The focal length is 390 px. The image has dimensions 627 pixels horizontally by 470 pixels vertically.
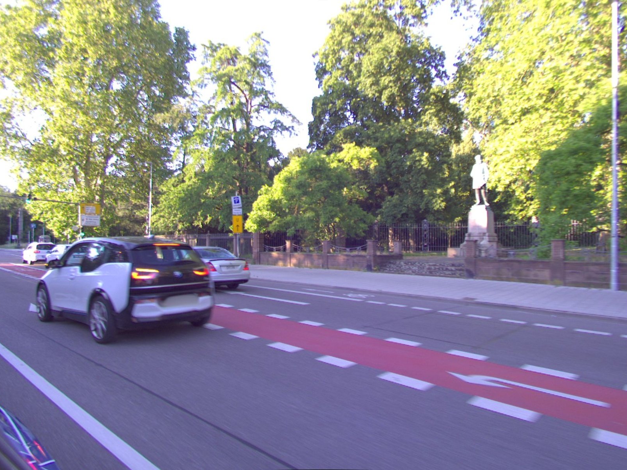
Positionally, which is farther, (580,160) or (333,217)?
(333,217)

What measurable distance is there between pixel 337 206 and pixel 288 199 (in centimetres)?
275

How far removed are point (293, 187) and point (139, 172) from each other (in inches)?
1085

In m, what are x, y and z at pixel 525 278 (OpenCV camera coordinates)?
(7.42, 1.47, 13.45)

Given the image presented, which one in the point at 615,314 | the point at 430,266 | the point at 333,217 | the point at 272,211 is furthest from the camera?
the point at 272,211

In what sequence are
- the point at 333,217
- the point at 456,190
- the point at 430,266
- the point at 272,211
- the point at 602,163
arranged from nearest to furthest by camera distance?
1. the point at 602,163
2. the point at 430,266
3. the point at 333,217
4. the point at 272,211
5. the point at 456,190

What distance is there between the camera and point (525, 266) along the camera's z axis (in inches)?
530

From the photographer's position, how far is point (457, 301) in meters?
10.3

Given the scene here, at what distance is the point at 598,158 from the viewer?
11607 mm

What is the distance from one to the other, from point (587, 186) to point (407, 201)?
2085 cm

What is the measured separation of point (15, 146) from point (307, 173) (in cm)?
3576

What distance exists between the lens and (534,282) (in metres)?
13.3

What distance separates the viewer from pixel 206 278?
557 cm

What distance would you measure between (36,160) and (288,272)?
97.4 feet

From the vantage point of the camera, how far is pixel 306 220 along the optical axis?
20.6m

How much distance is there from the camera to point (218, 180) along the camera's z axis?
89.8ft

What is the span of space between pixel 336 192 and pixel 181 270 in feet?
50.8

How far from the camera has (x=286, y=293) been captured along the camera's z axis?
39.2ft

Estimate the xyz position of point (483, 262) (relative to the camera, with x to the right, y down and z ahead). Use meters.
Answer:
(6.41, 0.99, 14.52)

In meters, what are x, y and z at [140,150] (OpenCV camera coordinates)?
(-17.23, -8.20, 39.47)

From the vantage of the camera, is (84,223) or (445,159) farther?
(84,223)

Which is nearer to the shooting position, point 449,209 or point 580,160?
point 580,160

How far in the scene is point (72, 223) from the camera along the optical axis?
40681 mm
